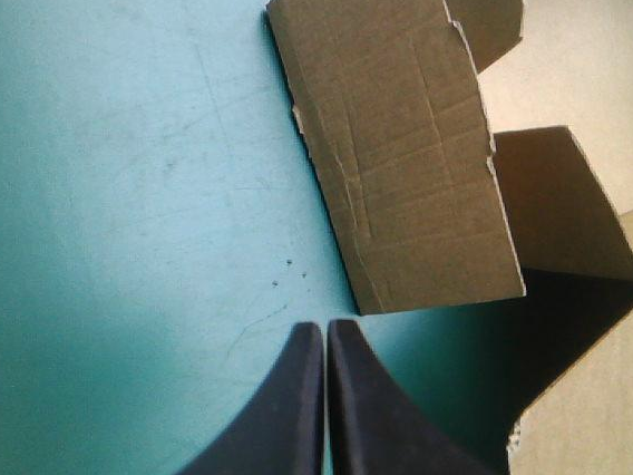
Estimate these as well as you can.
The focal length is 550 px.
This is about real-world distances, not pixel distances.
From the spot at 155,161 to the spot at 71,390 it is 11.3 cm.
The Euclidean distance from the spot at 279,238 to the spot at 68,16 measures 15.1 cm.
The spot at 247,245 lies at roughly 28.7 cm from the camera.
